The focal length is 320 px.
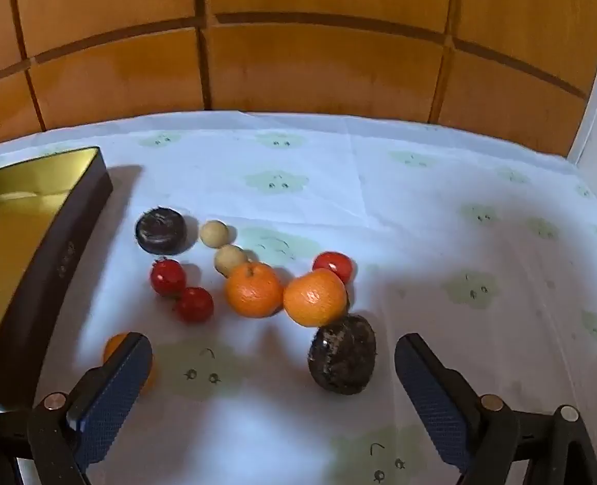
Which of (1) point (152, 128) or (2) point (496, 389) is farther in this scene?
(1) point (152, 128)

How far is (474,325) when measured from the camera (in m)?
0.226

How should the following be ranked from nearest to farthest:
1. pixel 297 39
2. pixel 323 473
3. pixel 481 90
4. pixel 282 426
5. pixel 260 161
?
pixel 323 473 < pixel 282 426 < pixel 260 161 < pixel 297 39 < pixel 481 90

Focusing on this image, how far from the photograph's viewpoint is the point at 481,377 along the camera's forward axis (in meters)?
0.192

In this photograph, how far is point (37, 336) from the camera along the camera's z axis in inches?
6.39

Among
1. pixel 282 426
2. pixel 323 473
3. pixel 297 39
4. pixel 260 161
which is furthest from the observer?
pixel 297 39

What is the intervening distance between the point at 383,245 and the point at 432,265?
0.050 meters

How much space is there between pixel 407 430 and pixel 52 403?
18.9 centimetres

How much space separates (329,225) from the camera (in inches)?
11.79

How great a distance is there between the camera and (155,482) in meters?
0.129

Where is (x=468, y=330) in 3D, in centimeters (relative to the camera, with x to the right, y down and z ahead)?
(13.9, 7.0, 22.3)

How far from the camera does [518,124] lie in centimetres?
48.0

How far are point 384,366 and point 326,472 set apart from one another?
0.082 metres

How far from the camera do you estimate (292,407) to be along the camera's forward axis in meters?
0.176

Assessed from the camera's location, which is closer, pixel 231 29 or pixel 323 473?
pixel 323 473

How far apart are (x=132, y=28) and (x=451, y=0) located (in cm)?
51.1

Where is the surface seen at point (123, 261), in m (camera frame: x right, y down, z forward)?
(-0.151, 0.017, 0.245)

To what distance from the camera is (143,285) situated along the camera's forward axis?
0.230 meters

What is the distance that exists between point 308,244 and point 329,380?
0.135 metres

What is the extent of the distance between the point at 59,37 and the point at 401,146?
24.22 inches

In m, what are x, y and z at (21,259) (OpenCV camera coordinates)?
(-0.280, 0.017, 0.231)

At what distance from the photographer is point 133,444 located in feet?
0.471

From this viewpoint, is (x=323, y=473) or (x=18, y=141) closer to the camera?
(x=323, y=473)
